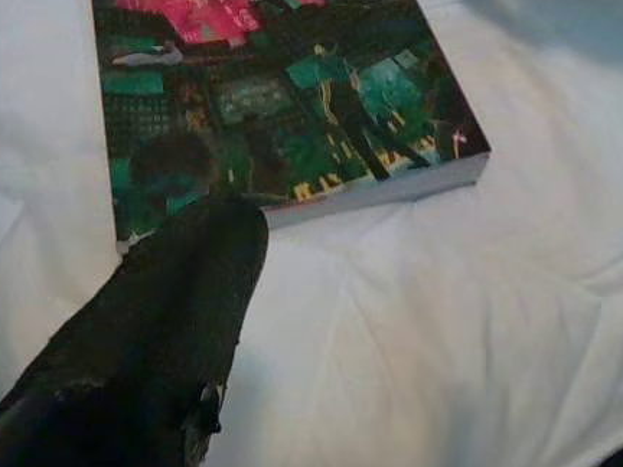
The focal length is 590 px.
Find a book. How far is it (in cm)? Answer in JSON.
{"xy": [276, 72], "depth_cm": 24.6}
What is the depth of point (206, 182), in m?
0.219
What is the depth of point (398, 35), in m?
0.262
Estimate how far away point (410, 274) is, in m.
0.224
